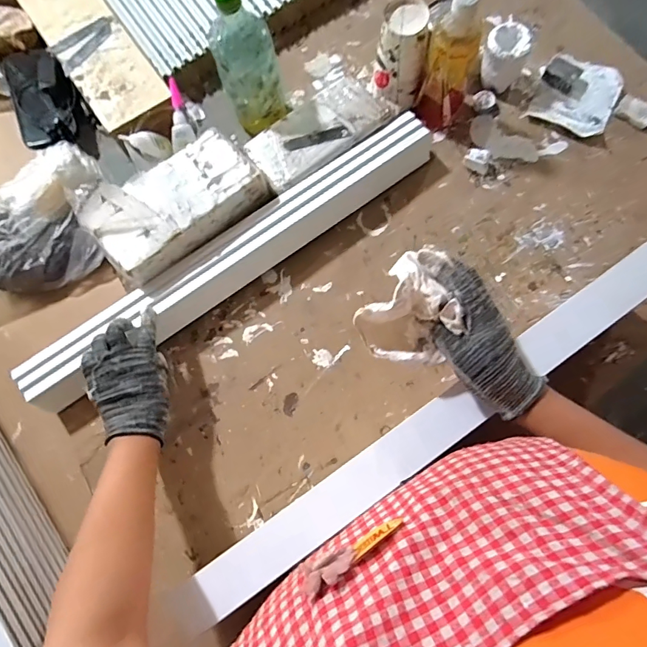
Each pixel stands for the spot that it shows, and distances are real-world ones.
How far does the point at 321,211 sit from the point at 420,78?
25.4cm

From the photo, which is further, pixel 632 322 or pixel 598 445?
pixel 632 322

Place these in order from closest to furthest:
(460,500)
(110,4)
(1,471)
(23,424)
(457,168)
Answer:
(460,500), (1,471), (23,424), (457,168), (110,4)

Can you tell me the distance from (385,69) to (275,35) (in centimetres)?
24.6

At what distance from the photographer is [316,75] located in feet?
2.57

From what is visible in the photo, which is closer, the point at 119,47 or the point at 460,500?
the point at 460,500

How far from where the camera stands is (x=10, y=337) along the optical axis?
0.67m

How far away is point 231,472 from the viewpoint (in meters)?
0.59

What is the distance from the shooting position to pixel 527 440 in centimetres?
28.5

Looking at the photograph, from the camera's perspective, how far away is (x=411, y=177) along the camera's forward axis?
27.96 inches

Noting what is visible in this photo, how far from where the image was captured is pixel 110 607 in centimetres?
32.1

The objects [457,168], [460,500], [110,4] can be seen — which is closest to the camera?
[460,500]

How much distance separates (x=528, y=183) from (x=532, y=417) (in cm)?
44.4

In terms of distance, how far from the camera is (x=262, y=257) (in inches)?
26.18

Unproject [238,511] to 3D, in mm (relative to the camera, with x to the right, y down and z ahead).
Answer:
(-112, 250, 567)

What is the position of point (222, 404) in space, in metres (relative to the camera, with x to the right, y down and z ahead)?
(-0.142, 0.117, 0.617)

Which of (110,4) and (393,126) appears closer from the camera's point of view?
(393,126)

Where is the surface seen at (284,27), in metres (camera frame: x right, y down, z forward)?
(-0.066, -0.506, 0.820)

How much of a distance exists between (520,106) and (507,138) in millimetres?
73

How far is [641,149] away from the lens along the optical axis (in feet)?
2.31

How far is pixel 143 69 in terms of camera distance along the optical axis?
70.6cm

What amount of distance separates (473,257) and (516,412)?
1.091 feet

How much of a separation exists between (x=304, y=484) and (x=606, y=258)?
21.78 inches
